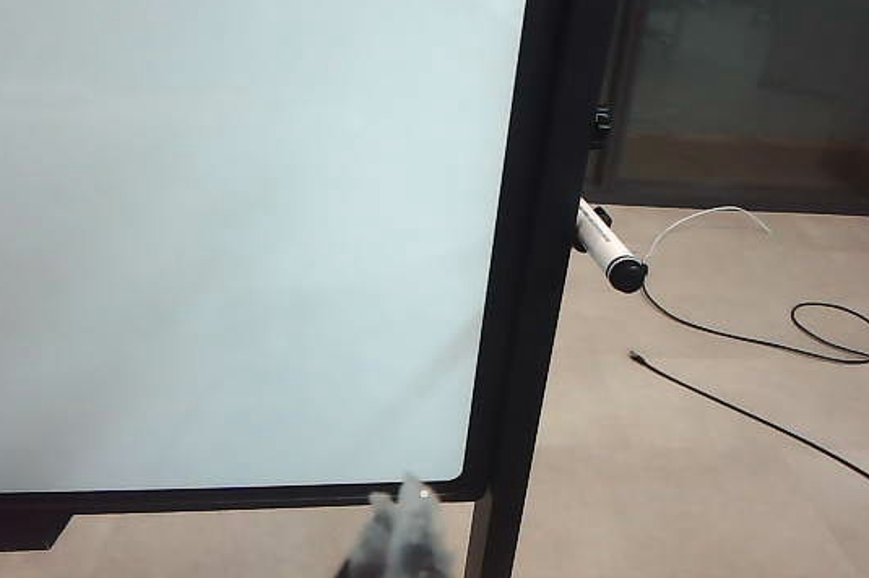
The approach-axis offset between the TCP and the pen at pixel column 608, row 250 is 0.210 meters.
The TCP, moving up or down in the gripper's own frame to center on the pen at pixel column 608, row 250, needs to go 0.090 meters down.
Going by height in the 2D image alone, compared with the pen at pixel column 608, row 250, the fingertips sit lower.
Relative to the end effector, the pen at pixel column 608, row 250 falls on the right.
